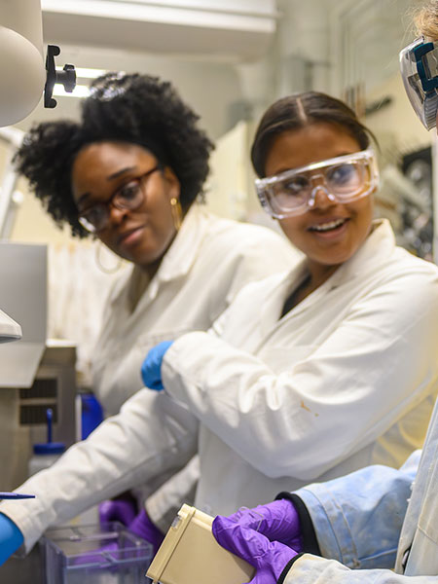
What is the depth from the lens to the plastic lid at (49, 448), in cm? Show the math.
Edge pixels: (32, 449), (67, 448)
Real size across the view ≈ 9.1 cm
Size in pixels = √((67 − 32)² + (449 − 448)²) = 35 px
Focal length ≈ 750 px
Distance = focal length × real size ÷ size in pixels = 750 × 9.1 ÷ 35 = 195.0 cm
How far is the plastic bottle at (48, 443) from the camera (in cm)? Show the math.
Edge pixels: (48, 407), (44, 469)
Real size across the view ≈ 16.1 cm
Size in pixels = √((48 − 44)² + (469 − 407)²) = 62 px
Distance = focal length × real size ÷ size in pixels = 750 × 16.1 ÷ 62 = 194.8 cm
